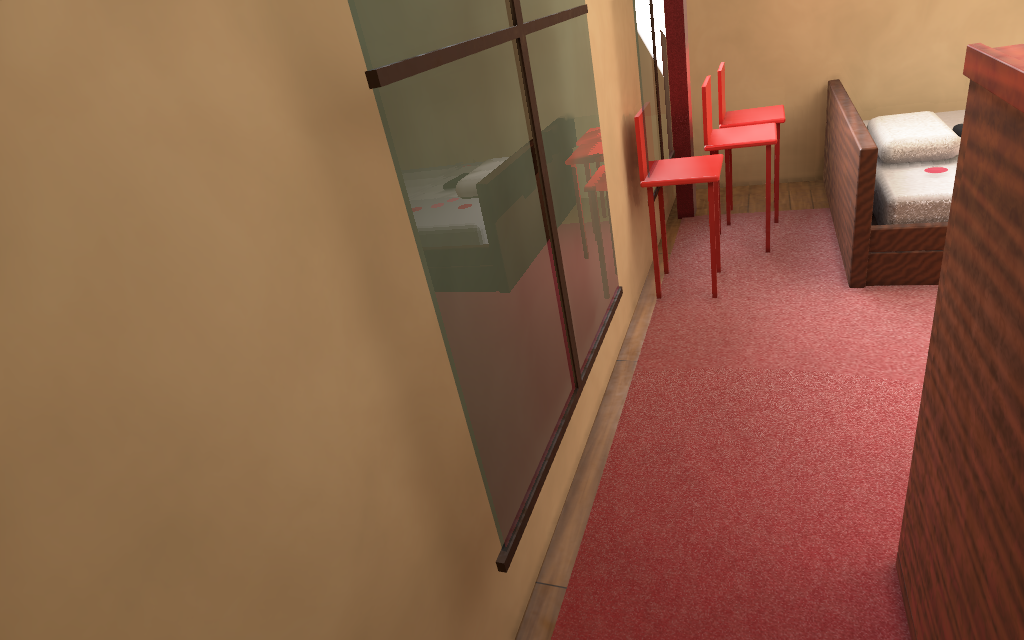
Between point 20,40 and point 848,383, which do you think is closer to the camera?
point 20,40

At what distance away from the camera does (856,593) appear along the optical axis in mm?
1558

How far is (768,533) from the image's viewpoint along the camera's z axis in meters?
1.77

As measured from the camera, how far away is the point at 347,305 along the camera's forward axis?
0.97 meters

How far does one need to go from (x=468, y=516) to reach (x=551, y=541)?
0.63 meters

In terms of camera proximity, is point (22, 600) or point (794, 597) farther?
point (794, 597)

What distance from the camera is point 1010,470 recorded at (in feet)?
2.83

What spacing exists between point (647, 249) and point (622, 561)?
81.65 inches

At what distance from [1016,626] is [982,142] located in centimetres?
73.5

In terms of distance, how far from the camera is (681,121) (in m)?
3.82

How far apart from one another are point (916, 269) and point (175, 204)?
10.071 ft

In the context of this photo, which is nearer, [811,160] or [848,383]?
[848,383]

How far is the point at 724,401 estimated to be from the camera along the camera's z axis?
2.33 metres

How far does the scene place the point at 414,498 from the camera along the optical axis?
3.813 feet

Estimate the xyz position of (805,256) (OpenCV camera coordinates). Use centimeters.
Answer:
(160.1, -34.6, 327.2)

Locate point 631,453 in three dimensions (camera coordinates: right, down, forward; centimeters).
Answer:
(43.3, 48.4, 217.6)

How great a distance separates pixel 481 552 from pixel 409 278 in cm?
71.4

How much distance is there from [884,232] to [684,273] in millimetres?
976

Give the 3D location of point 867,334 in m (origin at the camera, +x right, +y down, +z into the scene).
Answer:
(1.504, 0.061, 2.539)

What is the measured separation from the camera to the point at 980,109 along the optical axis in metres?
0.99

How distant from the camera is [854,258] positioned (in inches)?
111.02

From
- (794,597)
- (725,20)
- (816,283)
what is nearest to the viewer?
(794,597)

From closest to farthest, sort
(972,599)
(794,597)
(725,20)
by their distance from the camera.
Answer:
(972,599)
(794,597)
(725,20)
